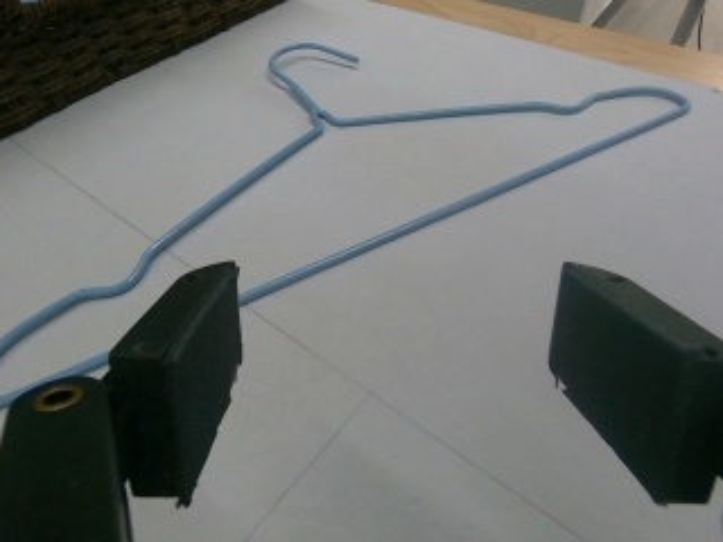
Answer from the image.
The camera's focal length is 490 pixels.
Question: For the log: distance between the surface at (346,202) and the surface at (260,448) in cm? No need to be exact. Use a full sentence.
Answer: A string stretched from the surface at (346,202) to the surface at (260,448) would measure 13 centimetres.

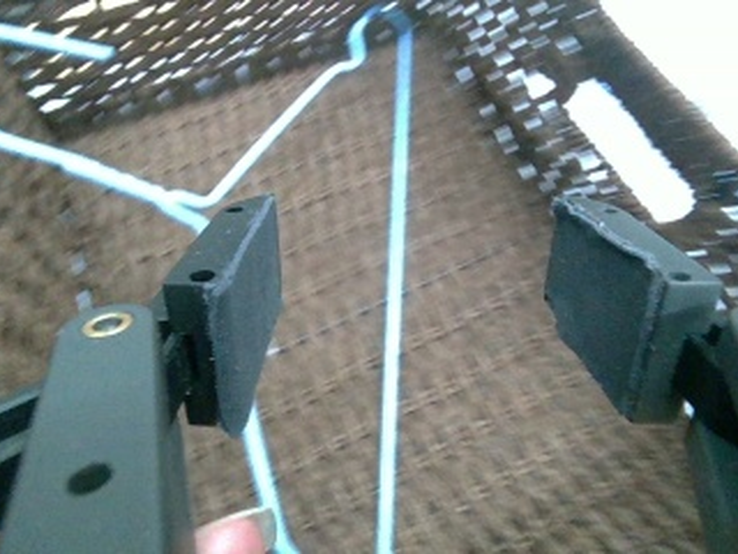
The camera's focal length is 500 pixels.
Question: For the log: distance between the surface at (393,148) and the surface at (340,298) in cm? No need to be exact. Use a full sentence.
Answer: A string stretched from the surface at (393,148) to the surface at (340,298) would measure 10 centimetres.

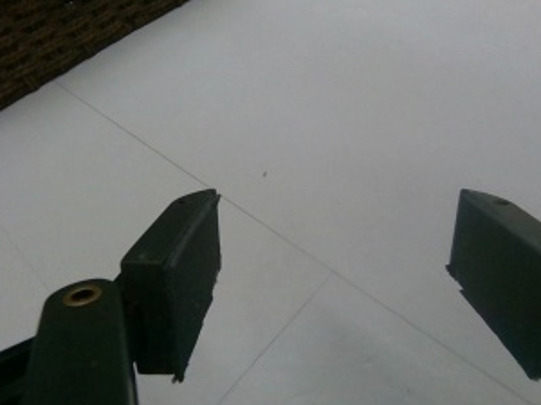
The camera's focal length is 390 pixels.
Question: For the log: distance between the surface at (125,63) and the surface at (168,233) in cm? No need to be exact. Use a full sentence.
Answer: A string stretched from the surface at (125,63) to the surface at (168,233) would measure 29 centimetres.

